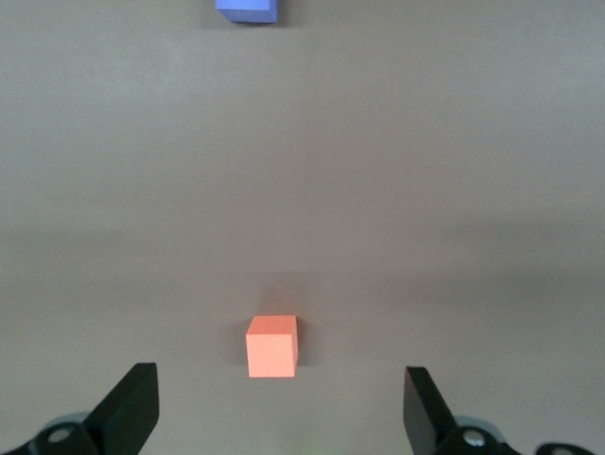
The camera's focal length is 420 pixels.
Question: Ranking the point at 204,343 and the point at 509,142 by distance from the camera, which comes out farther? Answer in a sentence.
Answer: The point at 204,343 is further away.

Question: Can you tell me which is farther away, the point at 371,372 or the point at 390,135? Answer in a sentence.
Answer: The farther one is the point at 371,372.

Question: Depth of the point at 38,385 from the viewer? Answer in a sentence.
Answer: The point at 38,385 sits about 655 mm away.

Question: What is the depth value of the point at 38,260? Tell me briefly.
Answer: 604 mm, roughly.

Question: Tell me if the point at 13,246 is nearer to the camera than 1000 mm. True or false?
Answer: true

